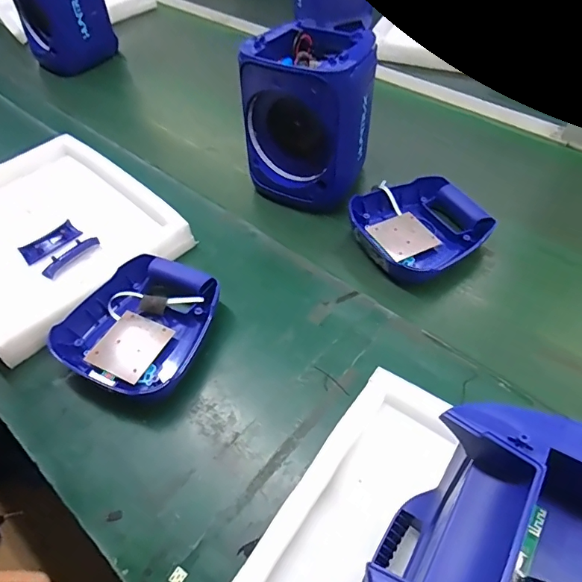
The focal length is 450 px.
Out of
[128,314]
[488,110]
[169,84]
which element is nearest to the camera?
[128,314]

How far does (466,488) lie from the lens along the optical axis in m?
0.251

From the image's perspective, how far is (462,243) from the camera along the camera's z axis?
651 millimetres

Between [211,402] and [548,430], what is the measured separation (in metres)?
0.354

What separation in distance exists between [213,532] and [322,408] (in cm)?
16.4

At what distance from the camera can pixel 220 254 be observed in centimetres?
64.4

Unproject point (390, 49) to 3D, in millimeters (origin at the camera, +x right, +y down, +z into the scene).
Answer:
(222, -539, 1013)

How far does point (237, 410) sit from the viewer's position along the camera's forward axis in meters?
0.503

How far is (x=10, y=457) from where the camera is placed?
44.04 inches

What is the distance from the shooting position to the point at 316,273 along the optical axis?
62.5cm

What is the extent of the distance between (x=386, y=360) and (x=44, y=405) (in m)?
0.393

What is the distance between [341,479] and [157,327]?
276mm

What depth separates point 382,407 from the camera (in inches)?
18.79

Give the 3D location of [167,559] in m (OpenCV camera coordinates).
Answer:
(-0.112, 0.243, 0.411)

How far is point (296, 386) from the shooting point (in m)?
0.519

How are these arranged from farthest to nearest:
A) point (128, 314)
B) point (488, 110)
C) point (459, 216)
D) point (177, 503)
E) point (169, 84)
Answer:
point (169, 84)
point (488, 110)
point (459, 216)
point (128, 314)
point (177, 503)

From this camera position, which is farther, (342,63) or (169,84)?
(169,84)

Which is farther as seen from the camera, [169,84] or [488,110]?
[169,84]

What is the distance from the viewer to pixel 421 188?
0.702 m

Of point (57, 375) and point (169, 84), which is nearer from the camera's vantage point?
point (57, 375)

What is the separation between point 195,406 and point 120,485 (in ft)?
0.348

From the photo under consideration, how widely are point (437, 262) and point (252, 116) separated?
34.5 cm

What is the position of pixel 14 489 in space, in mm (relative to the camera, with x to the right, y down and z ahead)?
(-679, 489, 1115)
